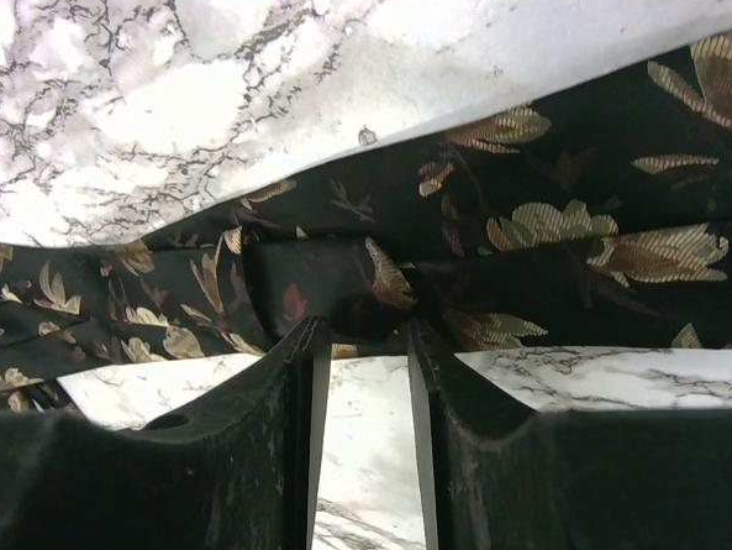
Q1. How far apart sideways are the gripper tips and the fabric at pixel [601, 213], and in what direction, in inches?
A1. Best guess: 2.2 in right.

